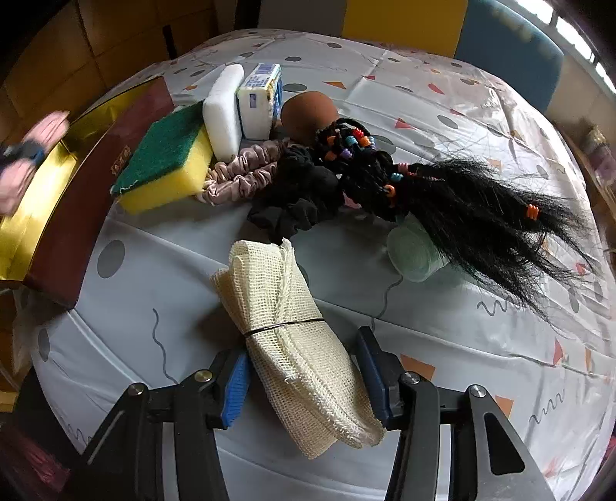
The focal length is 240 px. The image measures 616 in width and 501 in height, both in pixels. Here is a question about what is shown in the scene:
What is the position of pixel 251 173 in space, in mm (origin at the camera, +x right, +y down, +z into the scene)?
(-37, -65, 147)

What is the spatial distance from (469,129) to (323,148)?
0.247 metres

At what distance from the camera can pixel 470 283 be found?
138 mm

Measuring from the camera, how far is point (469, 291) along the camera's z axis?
0.444 feet

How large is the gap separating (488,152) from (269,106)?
0.858ft

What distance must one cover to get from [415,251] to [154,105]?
296 millimetres

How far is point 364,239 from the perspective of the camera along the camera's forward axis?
0.486ft

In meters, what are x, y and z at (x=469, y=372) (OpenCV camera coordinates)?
(0.104, 0.065, 0.113)

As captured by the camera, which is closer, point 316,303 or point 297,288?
point 297,288

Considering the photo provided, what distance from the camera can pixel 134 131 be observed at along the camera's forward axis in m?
0.160

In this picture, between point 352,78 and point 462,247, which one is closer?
point 462,247

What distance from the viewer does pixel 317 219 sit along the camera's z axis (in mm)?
137

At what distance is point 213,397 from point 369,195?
124 mm

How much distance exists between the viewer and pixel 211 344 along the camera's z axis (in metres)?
0.118

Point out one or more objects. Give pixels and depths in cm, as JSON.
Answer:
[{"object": "desk", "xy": [462, 370], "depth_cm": 11.4}, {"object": "green-and-yellow sponge", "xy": [166, 162], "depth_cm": 11.9}]

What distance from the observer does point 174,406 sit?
6.0 centimetres

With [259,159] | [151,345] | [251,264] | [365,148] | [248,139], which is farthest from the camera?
[248,139]

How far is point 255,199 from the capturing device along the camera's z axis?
15.4cm
